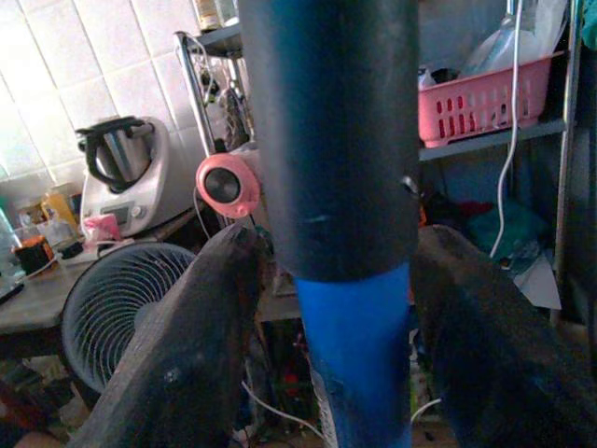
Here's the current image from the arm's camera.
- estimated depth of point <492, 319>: 63 mm.
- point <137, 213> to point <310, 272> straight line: 1123 mm.
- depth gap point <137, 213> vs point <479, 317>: 1018 mm.
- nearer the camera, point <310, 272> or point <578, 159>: Point <310, 272>.
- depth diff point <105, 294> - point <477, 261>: 536 mm.
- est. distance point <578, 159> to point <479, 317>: 898 mm.
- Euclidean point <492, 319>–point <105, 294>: 662 mm.
